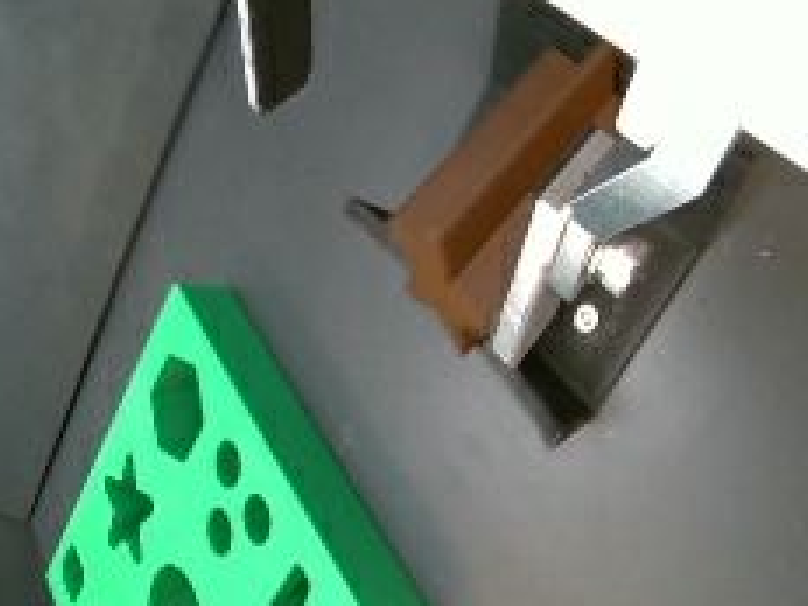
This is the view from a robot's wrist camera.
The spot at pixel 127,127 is 0.03 m above the work surface.
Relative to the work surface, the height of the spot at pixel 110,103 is 0.04 m.
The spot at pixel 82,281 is 0.02 m above the work surface.
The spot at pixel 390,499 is 0.00 m above the work surface.
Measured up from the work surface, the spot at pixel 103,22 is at 0.06 m.
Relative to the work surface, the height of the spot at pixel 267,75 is 0.18 m.
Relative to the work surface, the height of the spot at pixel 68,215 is 0.04 m.
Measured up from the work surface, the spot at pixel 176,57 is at 0.02 m.
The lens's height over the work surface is 0.29 m.
